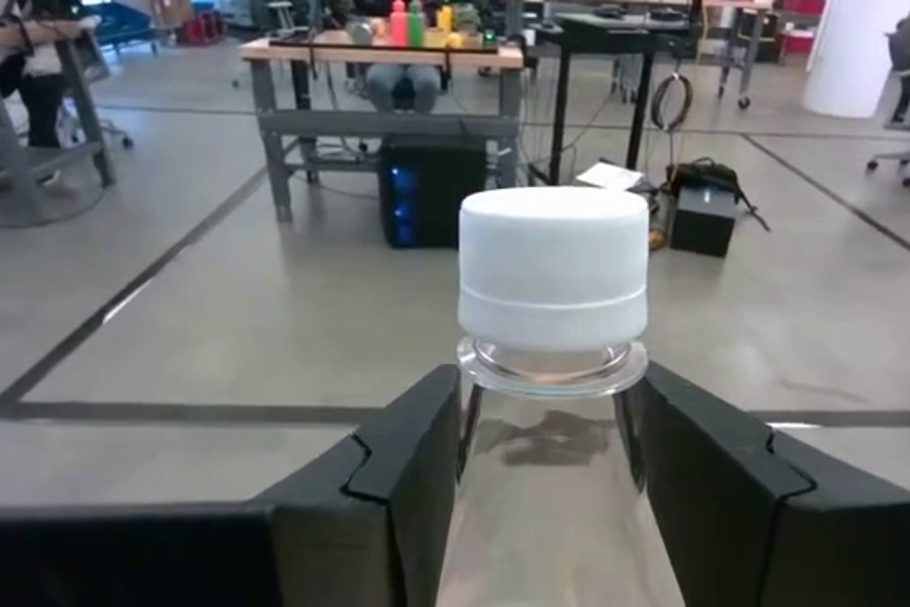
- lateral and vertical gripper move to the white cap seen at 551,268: 0.00 metres to the left / 0.03 metres up
